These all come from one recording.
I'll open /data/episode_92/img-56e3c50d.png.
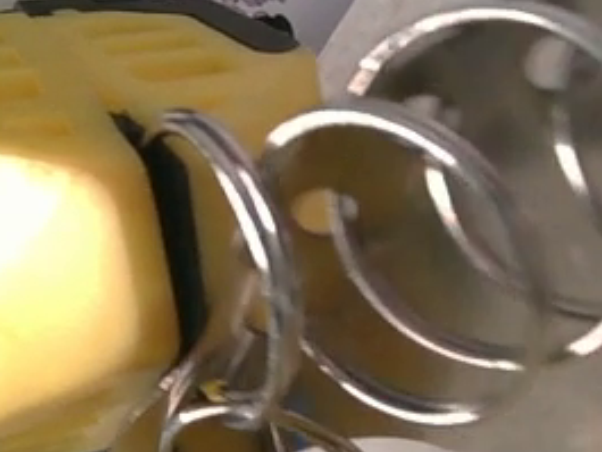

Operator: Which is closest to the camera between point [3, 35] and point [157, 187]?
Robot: Point [157, 187].
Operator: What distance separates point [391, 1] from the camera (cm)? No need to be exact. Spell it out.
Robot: Sixty-two centimetres.
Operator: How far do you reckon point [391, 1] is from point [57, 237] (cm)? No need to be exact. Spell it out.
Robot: Fifty-eight centimetres.
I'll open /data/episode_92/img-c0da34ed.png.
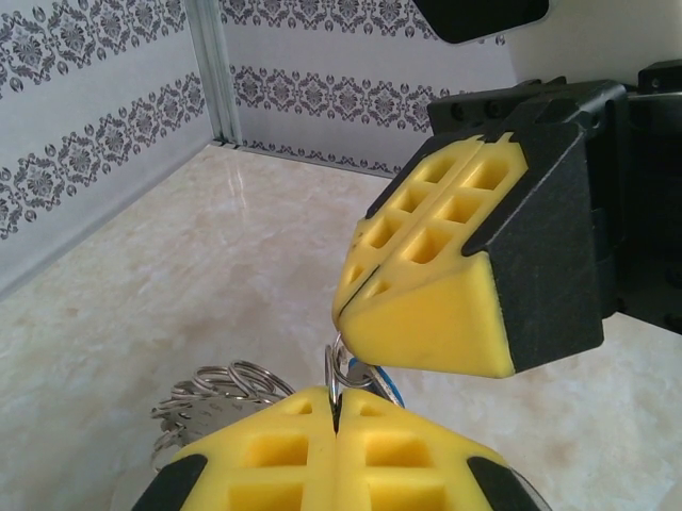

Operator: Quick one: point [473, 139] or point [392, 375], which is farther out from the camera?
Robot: Point [392, 375].
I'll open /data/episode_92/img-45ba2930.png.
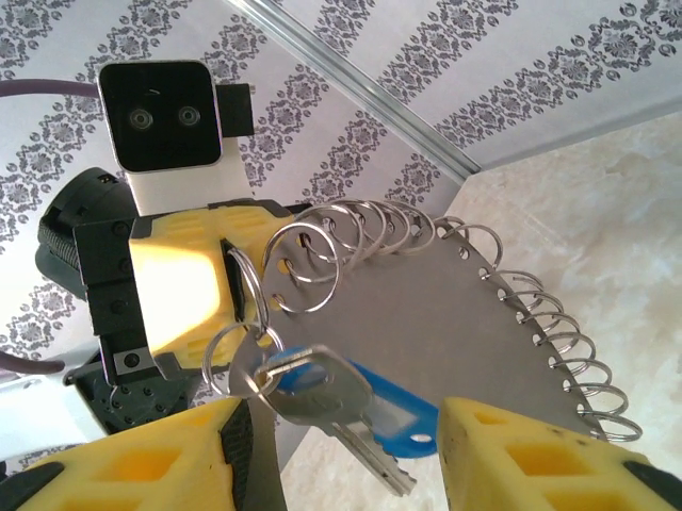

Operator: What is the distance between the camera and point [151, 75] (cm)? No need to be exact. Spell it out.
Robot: Sixteen centimetres.
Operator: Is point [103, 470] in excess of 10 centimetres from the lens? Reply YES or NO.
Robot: NO.
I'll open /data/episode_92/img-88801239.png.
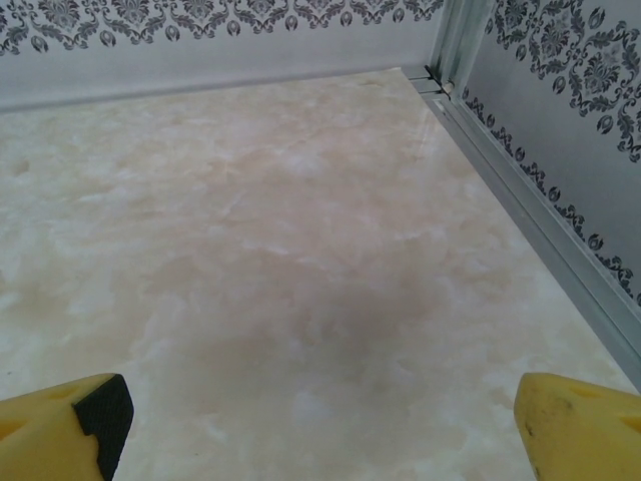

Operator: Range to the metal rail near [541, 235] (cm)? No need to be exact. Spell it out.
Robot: Thirty-one centimetres.
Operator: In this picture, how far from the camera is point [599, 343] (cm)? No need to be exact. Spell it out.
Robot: Twenty-four centimetres.
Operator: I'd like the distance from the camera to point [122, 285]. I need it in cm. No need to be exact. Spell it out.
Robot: Twenty-six centimetres.
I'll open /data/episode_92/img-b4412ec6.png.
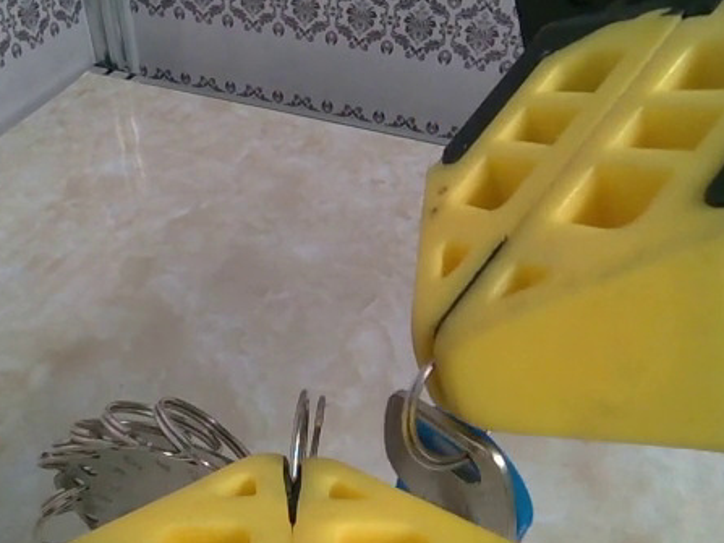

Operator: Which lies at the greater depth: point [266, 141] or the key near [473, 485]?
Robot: Point [266, 141].
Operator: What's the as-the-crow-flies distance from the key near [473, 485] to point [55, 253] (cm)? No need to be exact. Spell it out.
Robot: Forty-three centimetres.
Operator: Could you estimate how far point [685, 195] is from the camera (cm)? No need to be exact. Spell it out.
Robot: Eight centimetres.
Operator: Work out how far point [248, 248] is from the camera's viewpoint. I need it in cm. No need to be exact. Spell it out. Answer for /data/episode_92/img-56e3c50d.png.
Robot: Seven centimetres.
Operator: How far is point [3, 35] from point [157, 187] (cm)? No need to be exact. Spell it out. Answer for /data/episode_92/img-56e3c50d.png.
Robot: Five centimetres.
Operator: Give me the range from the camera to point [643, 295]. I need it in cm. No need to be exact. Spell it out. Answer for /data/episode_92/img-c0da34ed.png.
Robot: Eleven centimetres.
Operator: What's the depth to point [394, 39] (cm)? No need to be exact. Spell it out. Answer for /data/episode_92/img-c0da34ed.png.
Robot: Fifty-eight centimetres.
